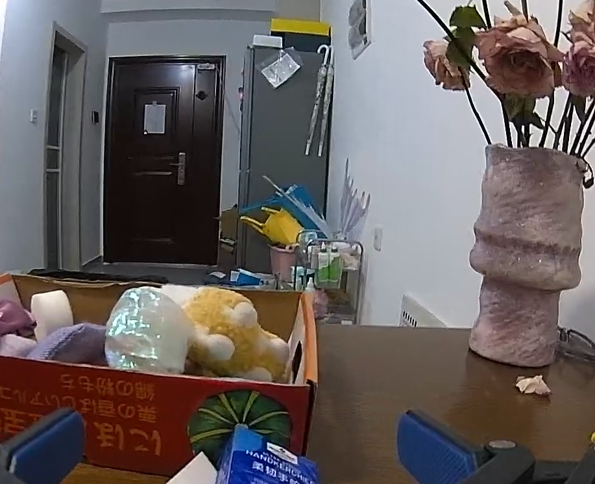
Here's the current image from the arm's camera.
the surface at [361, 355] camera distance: 0.507 meters
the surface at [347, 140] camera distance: 2.561 meters
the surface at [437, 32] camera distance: 1.322 meters
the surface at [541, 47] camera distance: 0.330 meters
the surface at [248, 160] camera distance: 3.034 meters
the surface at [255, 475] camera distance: 0.211 meters
